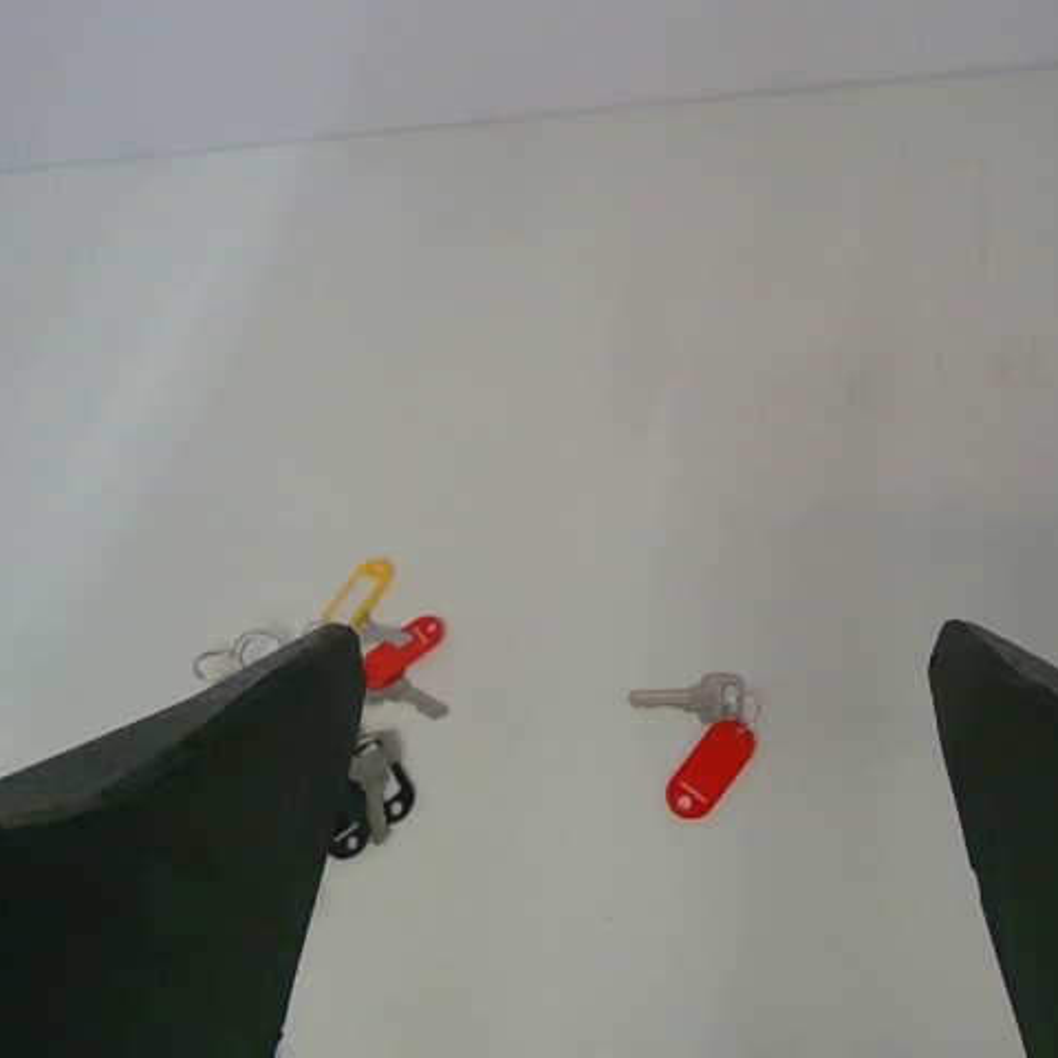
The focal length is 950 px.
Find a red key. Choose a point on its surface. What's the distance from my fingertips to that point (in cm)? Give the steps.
Where the fingertips would meet: pixel (644, 639), depth ≈ 14.9 cm
Red key: pixel (721, 754), depth ≈ 40.3 cm
Forward = object depth − fingertip depth = 40.3 − 14.9 = 25.4 cm
Right of the fingertips ≈ 3.0 cm
Down from the fingertips ≈ 7.9 cm
Total distance = √(forward² + right² + down²) = √(25.4² + 3.0² + 7.9²) = 26.8 cm
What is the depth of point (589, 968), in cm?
37.4
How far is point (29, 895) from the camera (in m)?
0.069
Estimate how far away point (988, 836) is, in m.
0.123
